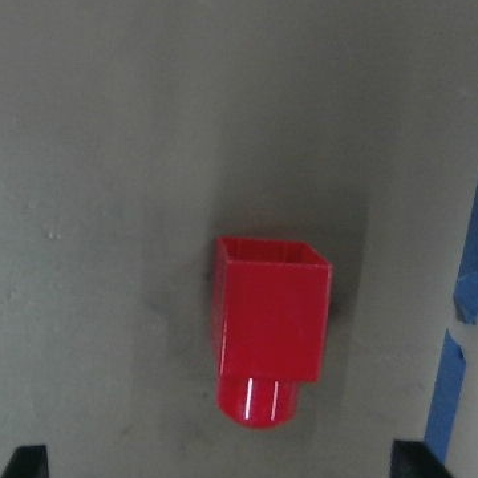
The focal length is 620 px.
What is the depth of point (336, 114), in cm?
20.0
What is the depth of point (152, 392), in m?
0.221
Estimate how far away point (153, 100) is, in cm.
19.7
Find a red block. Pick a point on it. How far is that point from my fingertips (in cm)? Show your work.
Where the fingertips would meet: at (216, 462), depth ≈ 16.0 cm
Red block: at (272, 283), depth ≈ 17.8 cm
Forward = object depth − fingertip depth = 17.8 − 16.0 = 1.8 cm
Right of the fingertips ≈ 1.8 cm
Down from the fingertips ≈ -4.5 cm
Distance = √(forward² + right² + down²) = √(1.8² + 1.8² + (-4.5)²) = 5.2 cm
